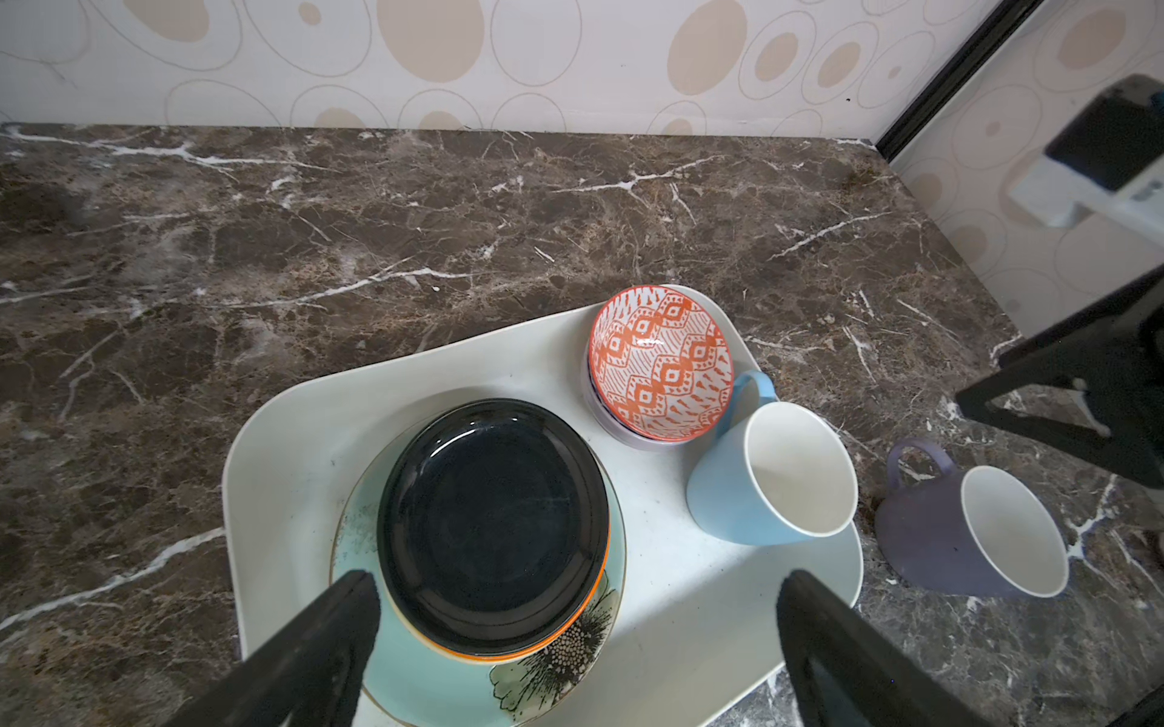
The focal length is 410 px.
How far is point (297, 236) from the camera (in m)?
0.388
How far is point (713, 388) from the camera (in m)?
0.328
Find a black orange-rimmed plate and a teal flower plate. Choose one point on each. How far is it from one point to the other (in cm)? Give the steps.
Black orange-rimmed plate: pixel (493, 528), depth ≈ 27.9 cm
Teal flower plate: pixel (548, 667), depth ≈ 26.6 cm
Difference across the image ≈ 8.9 cm
Depth difference = 27.9 - 26.6 = 1.3 cm
Total distance = √(difference across the image² + depth difference²) = √(8.9² + 1.3²) = 9.0 cm
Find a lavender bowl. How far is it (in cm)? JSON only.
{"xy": [607, 425], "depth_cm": 30.8}
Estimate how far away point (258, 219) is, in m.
0.388
